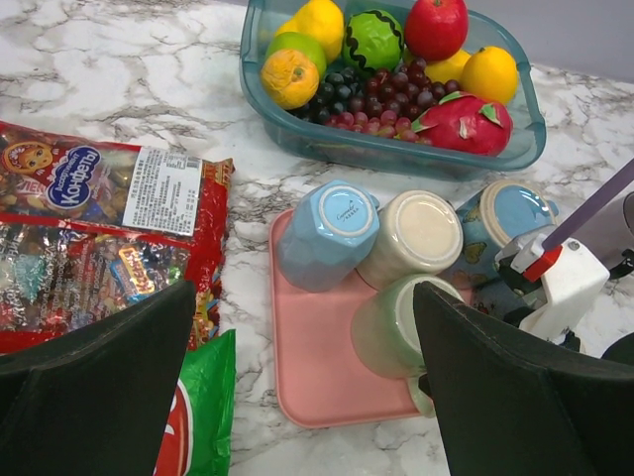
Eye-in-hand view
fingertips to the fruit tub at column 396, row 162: 34.7 cm
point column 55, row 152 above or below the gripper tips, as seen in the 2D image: above
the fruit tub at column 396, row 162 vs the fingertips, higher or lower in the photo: higher
